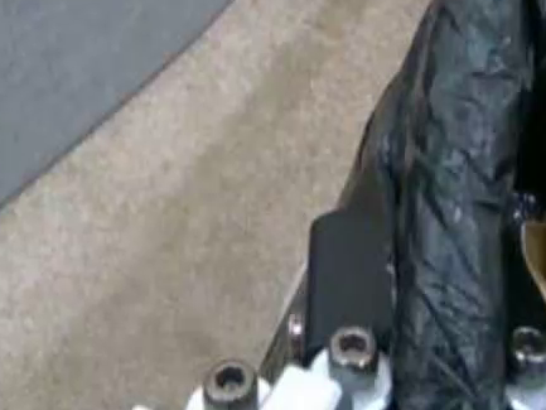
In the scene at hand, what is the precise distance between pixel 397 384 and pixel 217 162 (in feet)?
1.58

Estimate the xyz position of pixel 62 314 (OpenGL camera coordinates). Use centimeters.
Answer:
(-15.8, -6.3, -48.8)

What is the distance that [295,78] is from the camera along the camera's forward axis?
626 mm

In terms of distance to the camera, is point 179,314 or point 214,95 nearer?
point 179,314

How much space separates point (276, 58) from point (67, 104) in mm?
210

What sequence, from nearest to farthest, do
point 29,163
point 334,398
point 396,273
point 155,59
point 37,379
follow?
point 334,398
point 396,273
point 37,379
point 29,163
point 155,59

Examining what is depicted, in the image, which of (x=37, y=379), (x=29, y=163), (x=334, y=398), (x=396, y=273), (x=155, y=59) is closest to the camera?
(x=334, y=398)

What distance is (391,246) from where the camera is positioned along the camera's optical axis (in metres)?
0.11

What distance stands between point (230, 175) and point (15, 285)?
0.604 ft

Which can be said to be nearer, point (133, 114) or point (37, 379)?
point (37, 379)

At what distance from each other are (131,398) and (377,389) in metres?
0.39

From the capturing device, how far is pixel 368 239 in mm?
113

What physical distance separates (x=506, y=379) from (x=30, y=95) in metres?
0.47

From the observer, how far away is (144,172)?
55.9 centimetres

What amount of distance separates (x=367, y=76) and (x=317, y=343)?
0.56 metres

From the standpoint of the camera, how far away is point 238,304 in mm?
498

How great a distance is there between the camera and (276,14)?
671 mm

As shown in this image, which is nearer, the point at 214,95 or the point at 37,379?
the point at 37,379

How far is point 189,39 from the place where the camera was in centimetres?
63.0

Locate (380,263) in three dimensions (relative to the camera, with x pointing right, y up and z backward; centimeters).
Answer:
(2.0, -0.8, -10.9)

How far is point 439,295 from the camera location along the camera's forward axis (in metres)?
0.09

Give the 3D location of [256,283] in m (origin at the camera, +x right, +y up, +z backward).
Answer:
(-0.011, -0.048, -0.509)

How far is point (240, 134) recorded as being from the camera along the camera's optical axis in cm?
58.6
